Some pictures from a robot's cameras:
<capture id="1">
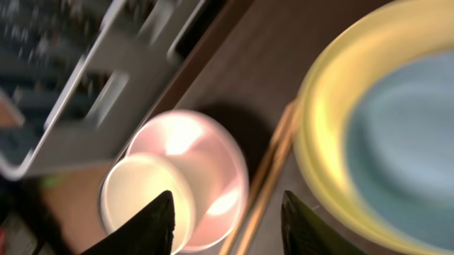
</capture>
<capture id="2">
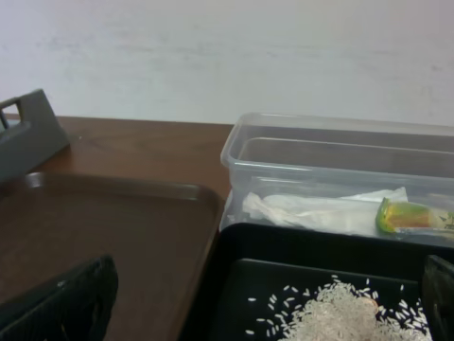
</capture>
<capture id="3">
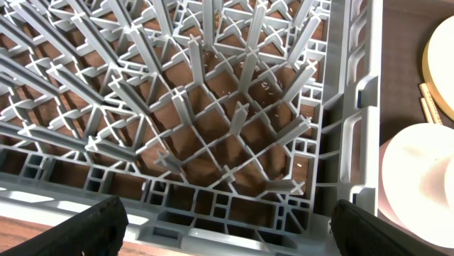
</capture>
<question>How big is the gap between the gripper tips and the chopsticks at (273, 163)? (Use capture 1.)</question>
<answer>Around 131 millimetres to the chopsticks at (273, 163).</answer>
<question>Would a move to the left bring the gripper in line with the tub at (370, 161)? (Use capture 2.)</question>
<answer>No.</answer>
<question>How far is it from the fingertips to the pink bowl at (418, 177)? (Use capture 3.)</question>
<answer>203 millimetres away.</answer>
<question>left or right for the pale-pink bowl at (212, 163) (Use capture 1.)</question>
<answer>From what I can see, left.</answer>
